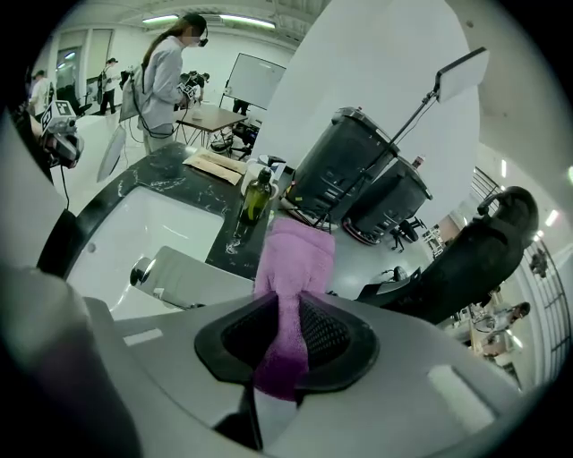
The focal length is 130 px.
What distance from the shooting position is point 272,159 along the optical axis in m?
0.442

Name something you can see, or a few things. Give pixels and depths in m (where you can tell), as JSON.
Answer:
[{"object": "cloth", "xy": [294, 260]}, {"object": "dark bottle", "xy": [256, 195], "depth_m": 0.300}]

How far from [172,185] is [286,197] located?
40.17 inches

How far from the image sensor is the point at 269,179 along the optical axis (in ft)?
0.926

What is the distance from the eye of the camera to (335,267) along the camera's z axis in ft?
3.939

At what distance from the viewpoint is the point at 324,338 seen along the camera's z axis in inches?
2.80

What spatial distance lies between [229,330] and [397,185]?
161.4 centimetres

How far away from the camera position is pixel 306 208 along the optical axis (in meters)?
1.253

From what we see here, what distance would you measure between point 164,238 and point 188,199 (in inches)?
4.86

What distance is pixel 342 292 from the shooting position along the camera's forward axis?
1050mm

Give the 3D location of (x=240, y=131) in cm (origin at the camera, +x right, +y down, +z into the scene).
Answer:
(-73.0, -144.6, 175.0)

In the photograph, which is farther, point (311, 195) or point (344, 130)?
point (311, 195)

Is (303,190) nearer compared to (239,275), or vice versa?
(239,275)

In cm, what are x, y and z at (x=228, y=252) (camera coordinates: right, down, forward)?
(-13.7, 6.2, 29.2)

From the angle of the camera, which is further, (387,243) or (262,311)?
(387,243)

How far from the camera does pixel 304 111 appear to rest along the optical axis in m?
0.609

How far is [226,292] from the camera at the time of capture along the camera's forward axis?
0.794 feet

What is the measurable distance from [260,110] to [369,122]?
8.054 feet
